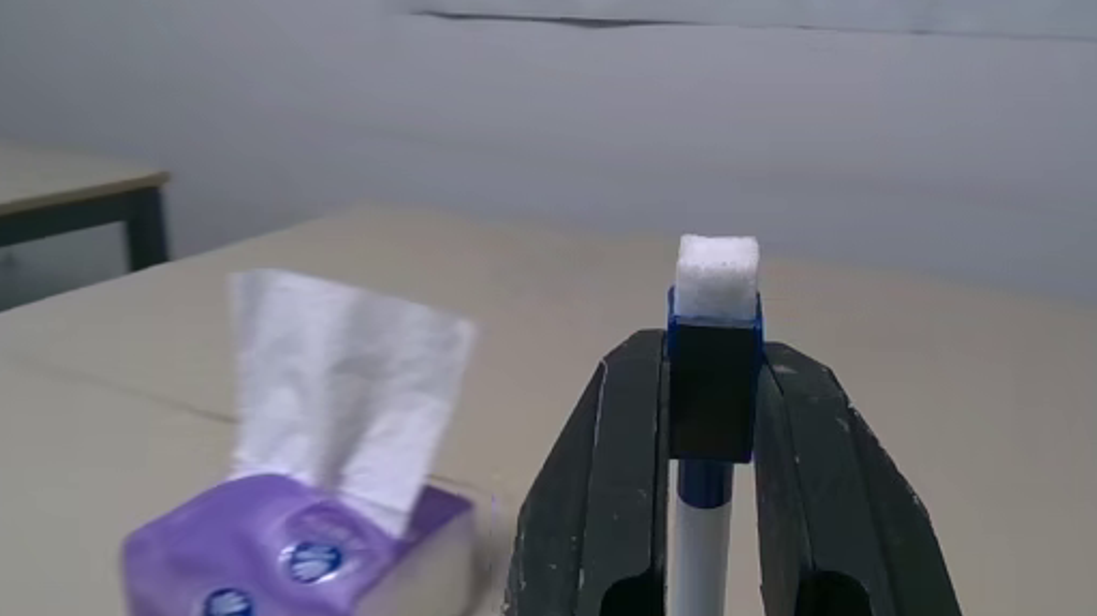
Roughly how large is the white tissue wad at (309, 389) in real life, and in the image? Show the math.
Real size: about 9.7 cm
Edge pixels: (237, 368), (442, 430)
Size in the image = sqrt((442 - 237)^2 + (430 - 368)^2) = 214 px
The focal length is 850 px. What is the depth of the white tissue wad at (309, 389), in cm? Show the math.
Depth = focal length * real size / size in the image = 850 * 9.7 / 214 = 38.5 cm
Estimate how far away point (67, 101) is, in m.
1.853
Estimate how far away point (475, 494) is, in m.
0.507
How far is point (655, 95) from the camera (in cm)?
132.2
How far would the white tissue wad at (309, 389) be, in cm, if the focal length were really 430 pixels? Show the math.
Depth = focal length * real size / size in the image = 430 * 9.7 / 214 = 19.5 cm
